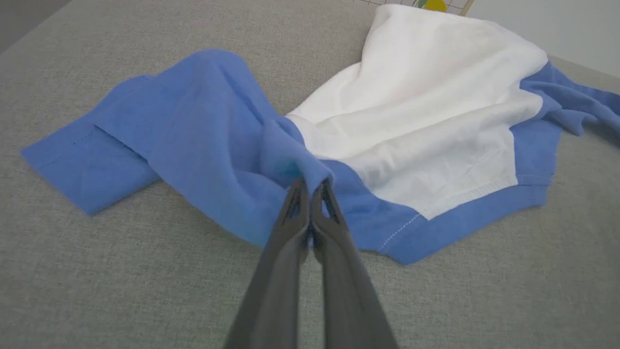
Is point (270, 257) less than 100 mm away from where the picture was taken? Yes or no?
yes
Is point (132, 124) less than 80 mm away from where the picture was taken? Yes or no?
no
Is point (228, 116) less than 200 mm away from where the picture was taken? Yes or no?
yes
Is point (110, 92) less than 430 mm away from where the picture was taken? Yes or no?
yes
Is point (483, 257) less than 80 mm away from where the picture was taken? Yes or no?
no
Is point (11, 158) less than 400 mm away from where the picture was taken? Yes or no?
yes
